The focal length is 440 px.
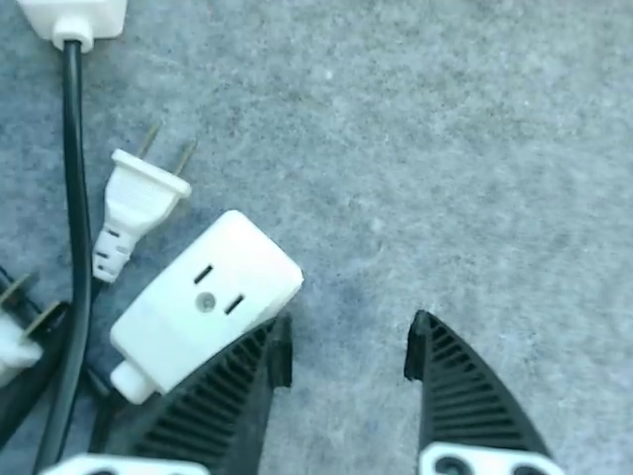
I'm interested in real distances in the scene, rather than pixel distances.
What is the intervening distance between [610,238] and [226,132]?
0.462 feet

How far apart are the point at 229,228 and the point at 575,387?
0.399 ft

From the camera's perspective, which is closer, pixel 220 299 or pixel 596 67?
pixel 220 299

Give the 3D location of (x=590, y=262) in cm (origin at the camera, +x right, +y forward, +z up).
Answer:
(9.2, 15.7, -0.9)

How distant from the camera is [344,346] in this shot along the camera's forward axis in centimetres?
14.1

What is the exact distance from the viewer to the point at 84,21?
144 millimetres

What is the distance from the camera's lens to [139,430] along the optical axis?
0.082 metres

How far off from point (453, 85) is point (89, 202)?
0.437 feet

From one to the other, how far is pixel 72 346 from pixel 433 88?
0.147 m

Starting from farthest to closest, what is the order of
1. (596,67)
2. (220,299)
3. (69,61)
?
1. (596,67)
2. (69,61)
3. (220,299)

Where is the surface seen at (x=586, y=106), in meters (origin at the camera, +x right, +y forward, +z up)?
(0.101, 0.175, 0.051)

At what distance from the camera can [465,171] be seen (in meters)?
0.160

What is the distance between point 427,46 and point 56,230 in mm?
145

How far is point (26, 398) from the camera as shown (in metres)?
0.123

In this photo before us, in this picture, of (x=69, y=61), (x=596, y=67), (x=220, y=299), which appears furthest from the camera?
(x=596, y=67)

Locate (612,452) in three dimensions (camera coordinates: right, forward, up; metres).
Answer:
(0.091, 0.142, -0.069)

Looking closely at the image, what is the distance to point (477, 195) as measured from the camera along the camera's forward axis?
0.518 ft

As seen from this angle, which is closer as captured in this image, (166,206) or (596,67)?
(166,206)

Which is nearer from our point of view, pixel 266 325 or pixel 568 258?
pixel 266 325

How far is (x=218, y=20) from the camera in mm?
160

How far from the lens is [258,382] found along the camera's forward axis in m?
0.099

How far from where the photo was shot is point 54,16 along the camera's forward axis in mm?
139

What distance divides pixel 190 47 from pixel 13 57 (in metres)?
0.056
